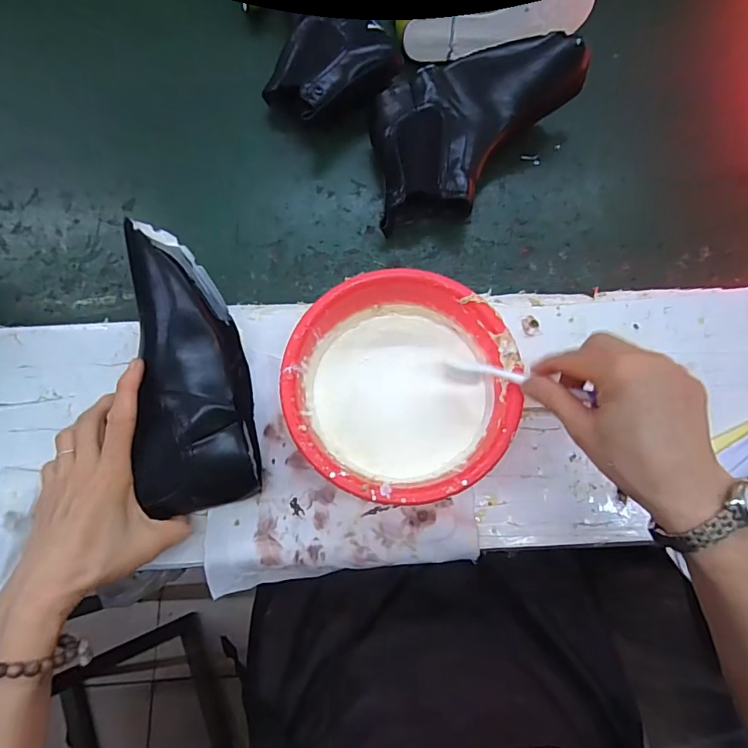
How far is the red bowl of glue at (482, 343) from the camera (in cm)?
40.7
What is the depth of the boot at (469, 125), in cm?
52.0
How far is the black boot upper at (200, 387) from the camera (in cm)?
40.4
